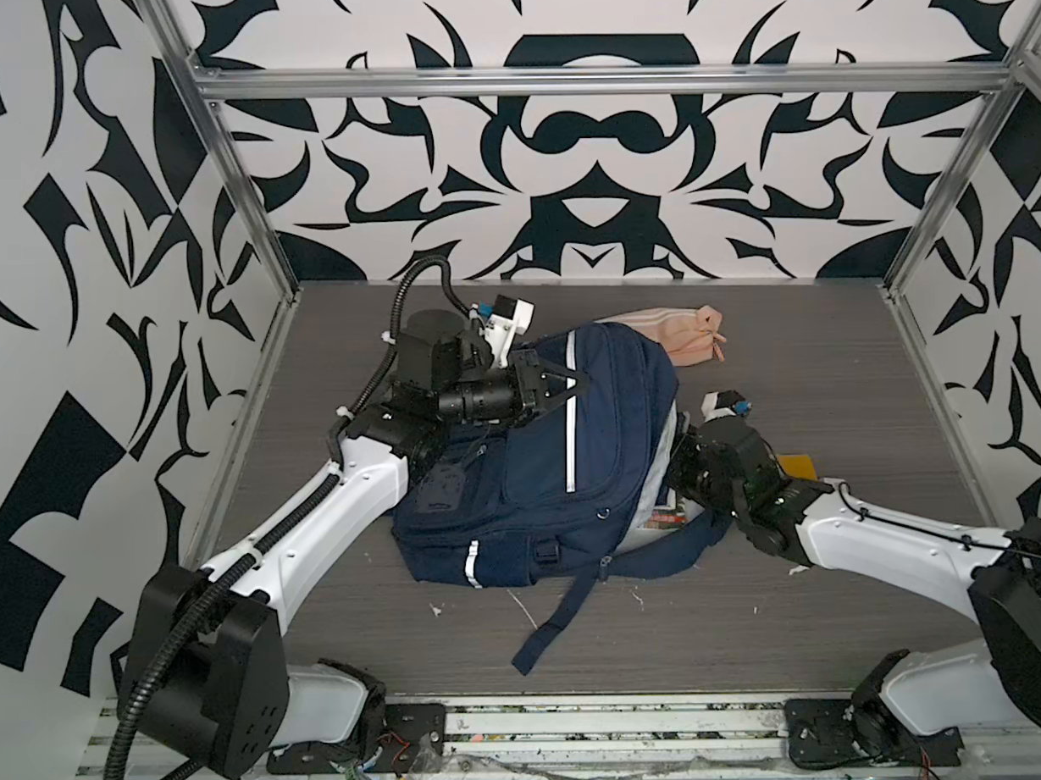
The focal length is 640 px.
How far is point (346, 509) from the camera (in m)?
0.520
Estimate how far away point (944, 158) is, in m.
1.094
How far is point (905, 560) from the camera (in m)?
0.532
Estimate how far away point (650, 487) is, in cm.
76.1
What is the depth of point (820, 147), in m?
1.070
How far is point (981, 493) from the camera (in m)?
1.019
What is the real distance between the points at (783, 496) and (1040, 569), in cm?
22.4
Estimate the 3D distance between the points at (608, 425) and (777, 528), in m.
0.213
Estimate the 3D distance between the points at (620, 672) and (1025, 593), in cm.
49.8
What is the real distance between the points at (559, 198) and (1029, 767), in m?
1.024
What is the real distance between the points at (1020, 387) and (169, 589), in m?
1.082
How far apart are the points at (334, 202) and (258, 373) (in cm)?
34.3
